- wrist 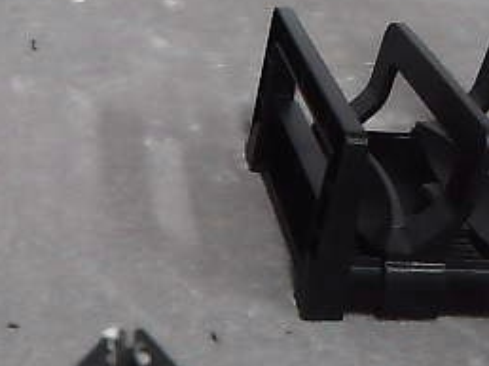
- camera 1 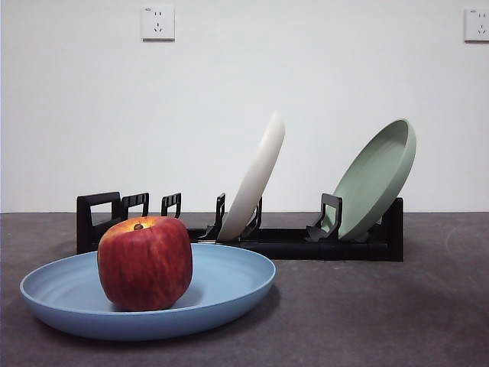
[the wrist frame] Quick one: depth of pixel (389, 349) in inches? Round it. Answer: Approximately 13 inches.
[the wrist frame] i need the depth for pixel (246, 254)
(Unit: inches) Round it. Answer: The camera is 14 inches from pixel (246, 254).
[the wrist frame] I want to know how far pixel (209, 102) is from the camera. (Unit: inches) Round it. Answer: The camera is 19 inches from pixel (209, 102).
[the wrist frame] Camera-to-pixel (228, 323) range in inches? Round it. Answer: Approximately 13 inches.
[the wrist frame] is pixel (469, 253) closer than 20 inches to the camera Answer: yes
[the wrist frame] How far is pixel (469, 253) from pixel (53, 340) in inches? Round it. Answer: ~7 inches
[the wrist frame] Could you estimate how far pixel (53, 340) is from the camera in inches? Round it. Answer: 12 inches.
